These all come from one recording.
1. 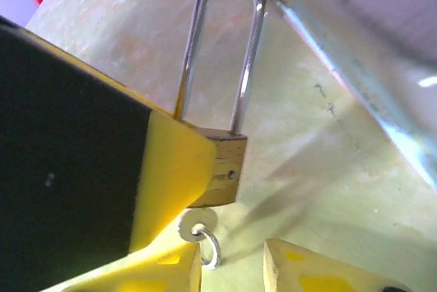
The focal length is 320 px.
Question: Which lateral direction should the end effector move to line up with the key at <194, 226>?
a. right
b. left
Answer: b

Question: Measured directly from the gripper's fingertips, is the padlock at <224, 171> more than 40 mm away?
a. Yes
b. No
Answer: b

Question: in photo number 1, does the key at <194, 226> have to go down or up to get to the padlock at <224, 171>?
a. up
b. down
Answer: a

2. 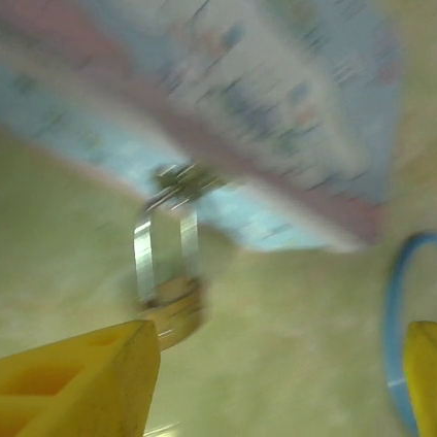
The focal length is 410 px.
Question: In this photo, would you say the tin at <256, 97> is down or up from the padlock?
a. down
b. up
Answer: b

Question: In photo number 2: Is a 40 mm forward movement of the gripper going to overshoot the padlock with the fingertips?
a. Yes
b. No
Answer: b

